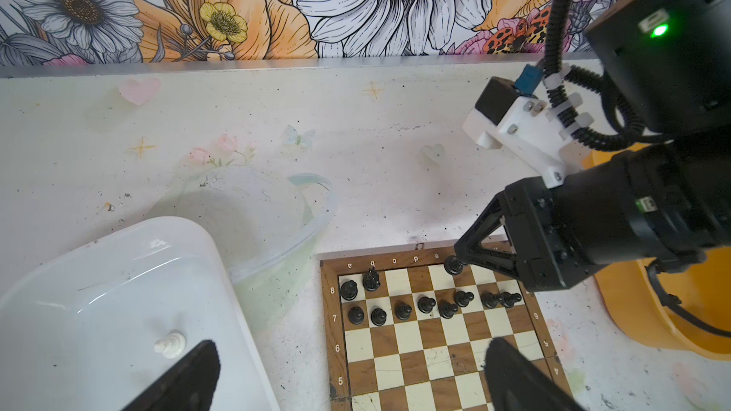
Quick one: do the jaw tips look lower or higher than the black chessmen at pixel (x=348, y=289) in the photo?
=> Lower
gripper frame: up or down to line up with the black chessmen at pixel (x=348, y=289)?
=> Down
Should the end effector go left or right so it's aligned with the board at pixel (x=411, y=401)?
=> Right
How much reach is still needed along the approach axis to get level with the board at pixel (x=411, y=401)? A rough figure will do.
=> ~3 inches
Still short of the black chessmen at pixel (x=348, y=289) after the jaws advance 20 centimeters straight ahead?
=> No
